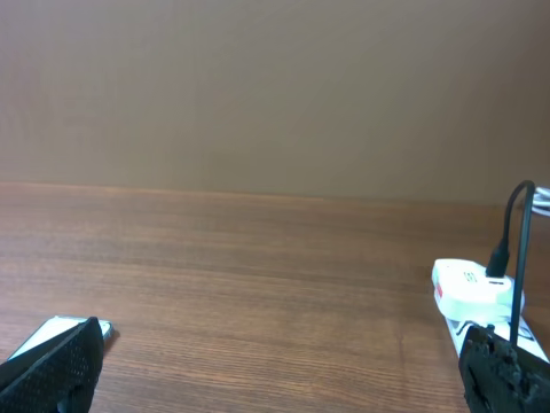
From the viewpoint of this photo, the spot at pixel (513, 115) is 54.7 cm away.
Of the spot at pixel (478, 44) and the spot at pixel (259, 382), the one with the larger depth is the spot at pixel (478, 44).
Along the camera's viewing axis, the spot at pixel (519, 161) is 57.5 cm out.
In this image, the depth of the spot at pixel (549, 116) is roughly 54.1 cm.
The estimated depth of the spot at pixel (503, 197) from the camera is 60.4 cm.
In camera coordinates, the spot at pixel (411, 262) has a depth of 46.0 cm.
The direct distance between the spot at pixel (503, 197) and the spot at pixel (519, 161) works out to 6.5 cm.
The vector from the spot at pixel (513, 115) to the spot at pixel (478, 44) has a length of 12.2 cm.
